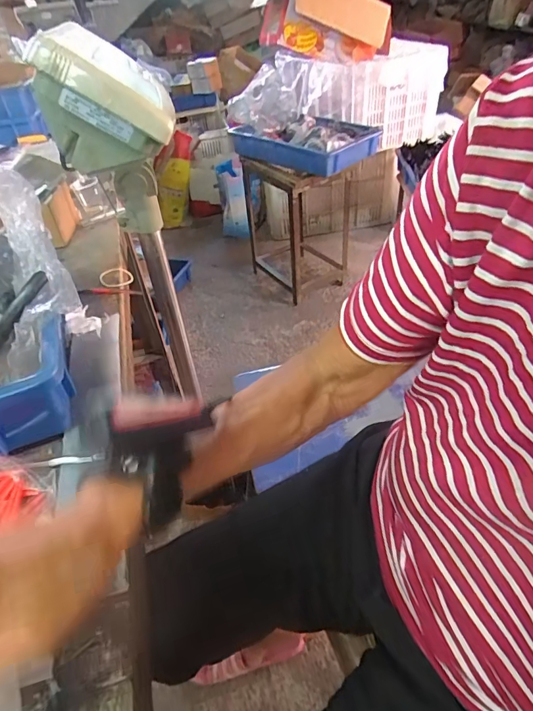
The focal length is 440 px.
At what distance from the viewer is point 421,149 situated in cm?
149.5

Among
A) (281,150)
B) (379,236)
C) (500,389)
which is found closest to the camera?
(500,389)

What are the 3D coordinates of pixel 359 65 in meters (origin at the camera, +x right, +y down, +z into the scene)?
(0.308, -0.959, 1.464)

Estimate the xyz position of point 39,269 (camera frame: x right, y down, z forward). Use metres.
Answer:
(-0.236, -0.089, 0.460)

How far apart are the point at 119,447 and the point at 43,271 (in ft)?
1.005

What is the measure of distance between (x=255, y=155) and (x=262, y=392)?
127.2 centimetres

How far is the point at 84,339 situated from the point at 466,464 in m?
0.417

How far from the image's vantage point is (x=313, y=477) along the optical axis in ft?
1.500

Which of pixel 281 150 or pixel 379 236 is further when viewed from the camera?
pixel 379 236

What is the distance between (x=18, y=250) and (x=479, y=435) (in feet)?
1.553

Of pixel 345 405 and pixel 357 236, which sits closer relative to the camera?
pixel 345 405

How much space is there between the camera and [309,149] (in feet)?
4.175

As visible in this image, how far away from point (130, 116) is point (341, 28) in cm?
156.1

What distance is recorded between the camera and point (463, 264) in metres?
0.237

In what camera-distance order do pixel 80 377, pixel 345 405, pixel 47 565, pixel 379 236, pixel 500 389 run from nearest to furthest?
pixel 47 565, pixel 500 389, pixel 345 405, pixel 80 377, pixel 379 236

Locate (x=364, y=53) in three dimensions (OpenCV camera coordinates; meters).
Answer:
(0.370, -1.141, 1.673)

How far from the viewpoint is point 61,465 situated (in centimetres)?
37.4

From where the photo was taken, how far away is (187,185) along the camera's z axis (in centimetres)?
212.9

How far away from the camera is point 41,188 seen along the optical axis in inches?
28.38

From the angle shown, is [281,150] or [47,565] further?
[281,150]

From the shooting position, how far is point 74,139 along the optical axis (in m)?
0.527

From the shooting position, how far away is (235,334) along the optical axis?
155.7 cm

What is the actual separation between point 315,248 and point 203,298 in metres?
0.530
